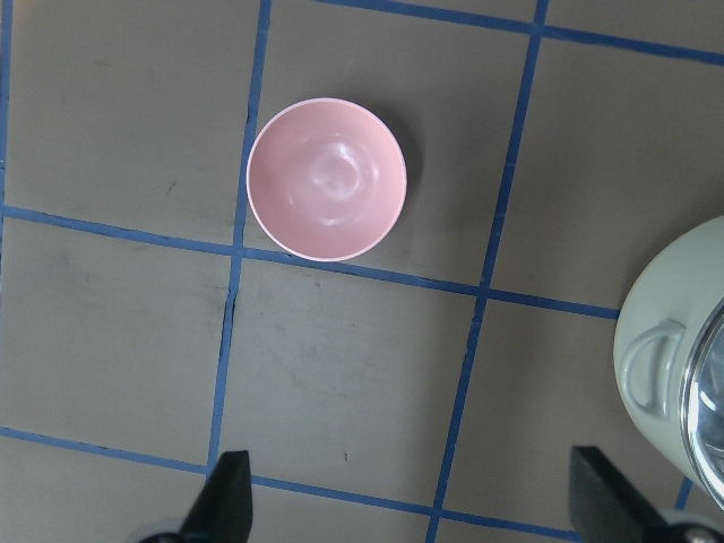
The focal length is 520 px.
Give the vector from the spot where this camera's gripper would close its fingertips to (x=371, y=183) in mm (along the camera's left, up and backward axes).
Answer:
(8, 137, -311)

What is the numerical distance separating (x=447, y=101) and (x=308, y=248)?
0.593 ft

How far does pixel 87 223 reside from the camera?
0.507 meters

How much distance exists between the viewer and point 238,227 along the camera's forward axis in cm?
49.9

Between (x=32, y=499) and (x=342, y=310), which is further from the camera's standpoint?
(x=32, y=499)

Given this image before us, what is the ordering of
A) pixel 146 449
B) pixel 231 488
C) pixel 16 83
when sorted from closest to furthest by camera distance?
pixel 231 488 < pixel 16 83 < pixel 146 449

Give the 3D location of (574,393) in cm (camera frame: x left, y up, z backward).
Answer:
(-20.2, -11.9, -50.9)

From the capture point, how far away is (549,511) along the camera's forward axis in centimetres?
53.4

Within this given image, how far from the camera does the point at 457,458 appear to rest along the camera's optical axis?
1.737ft

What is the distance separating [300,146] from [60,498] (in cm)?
46.2

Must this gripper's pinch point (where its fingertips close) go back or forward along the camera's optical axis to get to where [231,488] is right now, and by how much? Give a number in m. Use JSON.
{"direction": "back", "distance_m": 0.035}

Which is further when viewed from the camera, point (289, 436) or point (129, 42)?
point (289, 436)

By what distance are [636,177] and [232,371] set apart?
0.424 m

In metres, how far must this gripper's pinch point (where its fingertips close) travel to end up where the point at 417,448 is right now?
0.391

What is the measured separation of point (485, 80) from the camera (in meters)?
0.462

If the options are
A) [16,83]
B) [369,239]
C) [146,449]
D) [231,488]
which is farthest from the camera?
[146,449]

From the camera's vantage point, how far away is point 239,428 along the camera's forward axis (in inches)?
21.17

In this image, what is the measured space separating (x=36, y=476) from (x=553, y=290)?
1.887 ft

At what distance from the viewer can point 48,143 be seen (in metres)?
0.495

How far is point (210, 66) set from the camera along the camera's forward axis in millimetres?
473

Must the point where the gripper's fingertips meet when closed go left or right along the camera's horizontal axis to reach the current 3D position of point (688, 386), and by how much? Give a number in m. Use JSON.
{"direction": "right", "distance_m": 0.214}

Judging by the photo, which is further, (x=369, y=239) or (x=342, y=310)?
(x=342, y=310)

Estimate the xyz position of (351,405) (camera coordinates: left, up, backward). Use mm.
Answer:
(16, -136, -525)

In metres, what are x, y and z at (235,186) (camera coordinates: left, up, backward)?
(0.123, 0.079, -0.492)

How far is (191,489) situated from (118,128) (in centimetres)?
37.4

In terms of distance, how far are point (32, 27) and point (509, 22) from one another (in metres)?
0.431

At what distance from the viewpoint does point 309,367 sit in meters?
0.521
